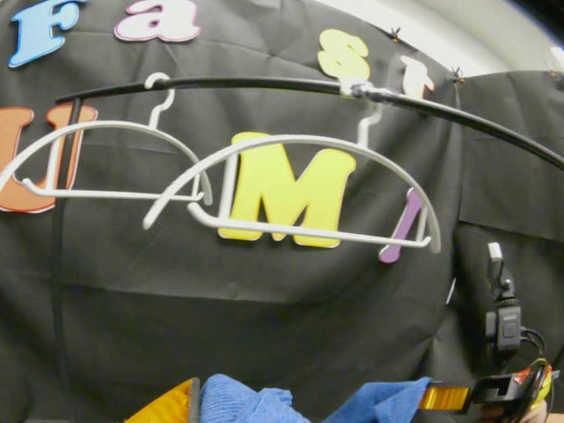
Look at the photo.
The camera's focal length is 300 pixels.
Input: So which is further, the black rail located at (x=264, y=83) or the surface at (x=26, y=350)?
Output: surface at (x=26, y=350)
Input: So which is further, the surface at (x=411, y=362) or the surface at (x=253, y=186)?
Output: surface at (x=411, y=362)
Input: So which is further, the black cloth wall located at (x=172, y=303) or the surface at (x=413, y=363)?
Output: surface at (x=413, y=363)
Input: So which is further, the surface at (x=400, y=334) or the surface at (x=36, y=159)?
Output: surface at (x=400, y=334)
Input: the surface at (x=189, y=124) further than 300 mm from cam
True or false?
Output: True
Input: How distant is the surface at (x=400, y=334) from the black cloth wall located at (x=172, y=303) (mm)? Leave out the unit.
Output: 816
